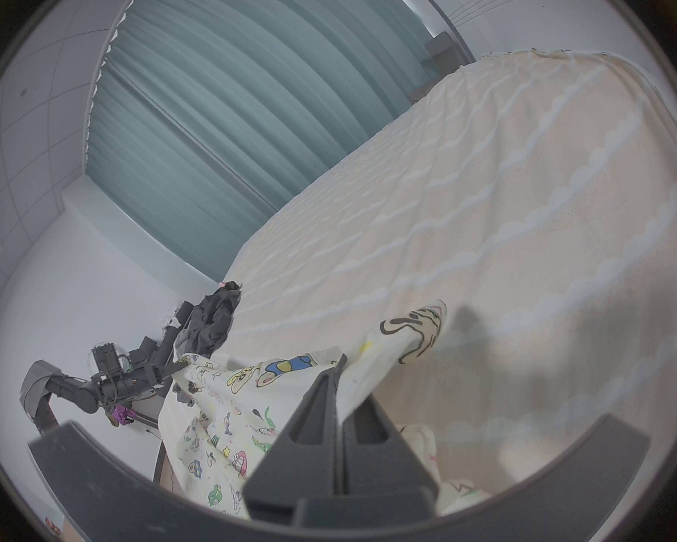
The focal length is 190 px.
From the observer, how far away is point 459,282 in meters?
0.172

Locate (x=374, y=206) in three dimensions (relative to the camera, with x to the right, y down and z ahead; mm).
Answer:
(75, -132, 384)

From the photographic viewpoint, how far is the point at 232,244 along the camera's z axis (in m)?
1.951

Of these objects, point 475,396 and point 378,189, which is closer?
point 475,396

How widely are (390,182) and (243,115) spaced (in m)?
1.364

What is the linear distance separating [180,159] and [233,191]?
0.598 meters

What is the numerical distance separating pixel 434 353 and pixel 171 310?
2.907 meters

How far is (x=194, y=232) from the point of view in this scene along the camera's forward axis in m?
1.835

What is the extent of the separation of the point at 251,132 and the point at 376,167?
3.924 feet

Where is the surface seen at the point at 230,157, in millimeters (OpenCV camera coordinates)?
(-855, -904, 1274)

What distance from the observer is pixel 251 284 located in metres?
0.682

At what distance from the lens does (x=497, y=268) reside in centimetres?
14.7

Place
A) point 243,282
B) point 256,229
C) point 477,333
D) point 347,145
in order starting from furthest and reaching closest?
point 256,229
point 347,145
point 243,282
point 477,333

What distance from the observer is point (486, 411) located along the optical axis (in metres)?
0.099

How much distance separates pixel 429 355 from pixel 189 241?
2.608m

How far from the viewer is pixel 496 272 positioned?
0.478 ft

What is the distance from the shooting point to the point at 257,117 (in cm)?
106.4

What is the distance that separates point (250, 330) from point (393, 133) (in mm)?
816

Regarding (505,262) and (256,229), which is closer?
(505,262)

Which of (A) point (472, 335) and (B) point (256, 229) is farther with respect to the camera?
(B) point (256, 229)

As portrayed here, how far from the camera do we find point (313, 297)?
338mm

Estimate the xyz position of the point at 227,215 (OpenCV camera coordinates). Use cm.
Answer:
(-107.9, -53.8, 168.1)

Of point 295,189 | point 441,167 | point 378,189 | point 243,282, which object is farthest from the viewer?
point 295,189
